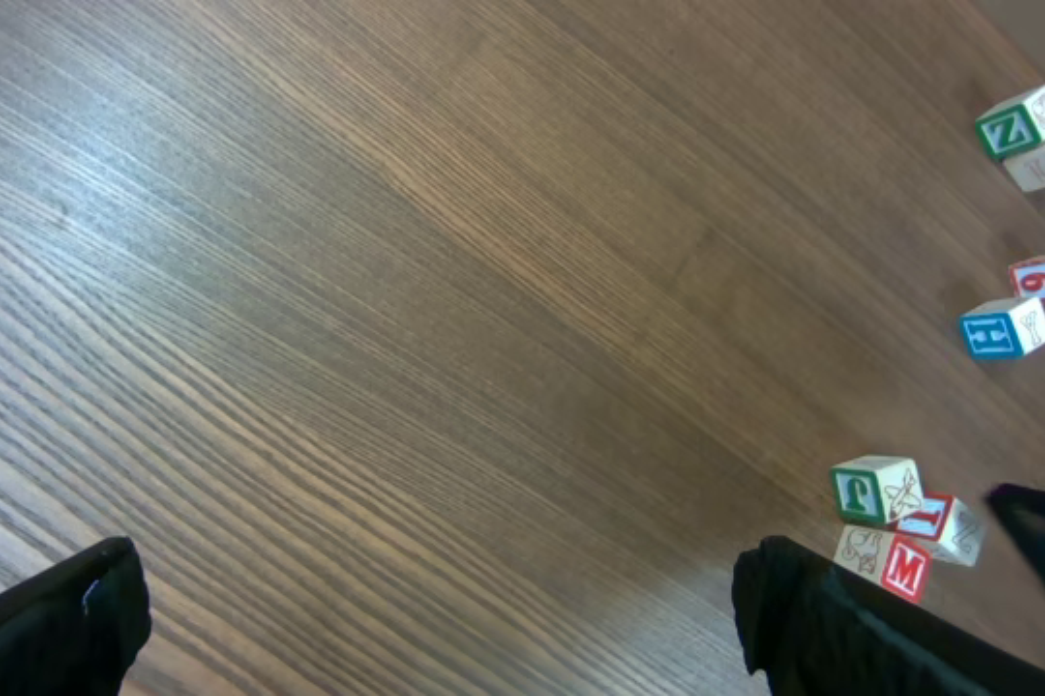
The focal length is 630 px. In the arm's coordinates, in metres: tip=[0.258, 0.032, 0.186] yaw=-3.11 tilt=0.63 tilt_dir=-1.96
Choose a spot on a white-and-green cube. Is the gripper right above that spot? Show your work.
White-and-green cube: pixel (877, 484)
Going straight down, the gripper lands at: (325, 469)
Offset right in the image ≈ 0.301 m
Offset up in the image ≈ -0.013 m
Image right, in the arm's axes = (cos(yaw), sin(yaw)) = (cos(-3.11), sin(-3.11)) = (-1.000, -0.032)
Image up, in the arm's axes = (-sin(yaw), cos(yaw)) = (0.032, -1.000)
Move = offset right × image right + offset up × image up = 0.301 × (-1.000, -0.032) + (-0.013) × (0.032, -1.000) = (-0.301, 0.003) m
Target = tip + move = (0.258, 0.032) + (-0.301, 0.003) = (-0.043, 0.035) m
Length of the move = √((-0.301)² + 0.003²) = 0.301 m
Lined up (within 0.02 m)? 0.301 ≥ 0.02, so no
